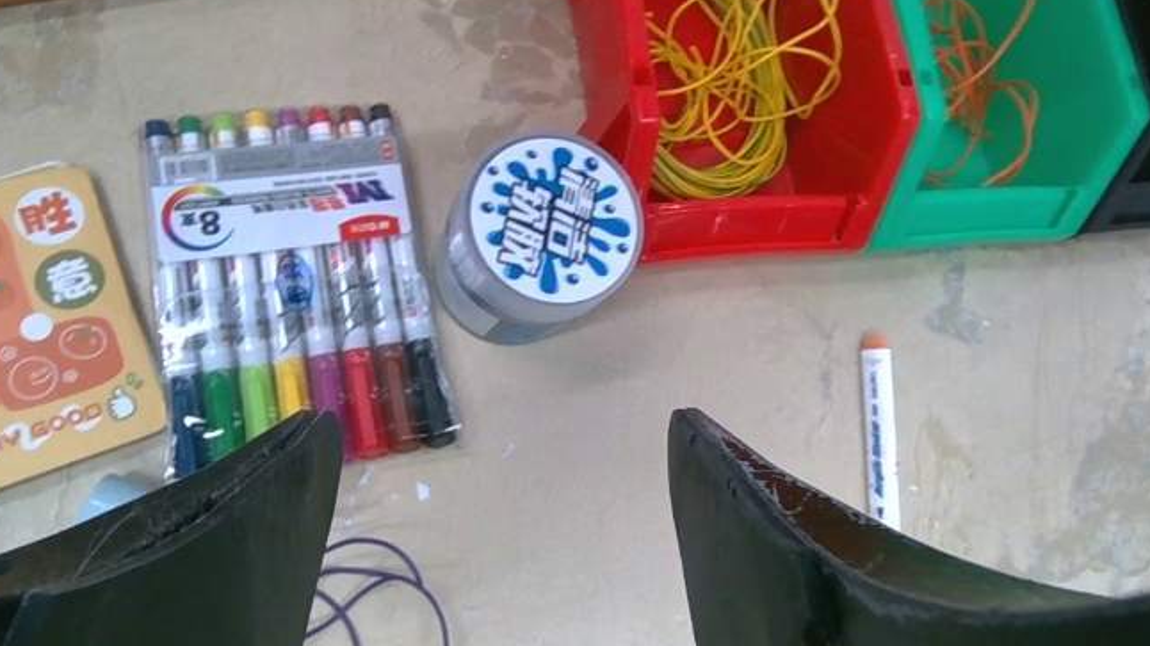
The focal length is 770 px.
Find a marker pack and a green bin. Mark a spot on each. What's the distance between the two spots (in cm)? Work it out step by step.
Marker pack: at (296, 330), depth ≈ 28.4 cm
Green bin: at (1067, 57), depth ≈ 35.2 cm
Gap across the image ≈ 35.7 cm
Depth gap = 35.2 − 28.4 = 6.8 cm
Distance = √(gap across the image² + depth gap²) = √(35.7² + 6.8²) = 36.3 cm
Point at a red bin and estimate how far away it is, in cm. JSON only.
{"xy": [810, 214], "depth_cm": 31.7}
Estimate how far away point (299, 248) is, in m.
0.290
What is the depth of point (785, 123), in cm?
36.6
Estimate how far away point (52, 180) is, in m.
0.276
